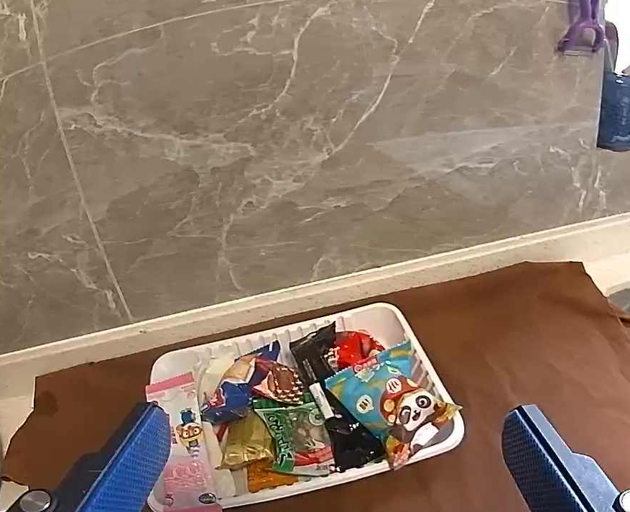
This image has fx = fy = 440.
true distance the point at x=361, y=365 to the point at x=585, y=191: 41.4cm.
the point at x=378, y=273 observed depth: 50.7cm.
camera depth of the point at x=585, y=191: 52.9cm.
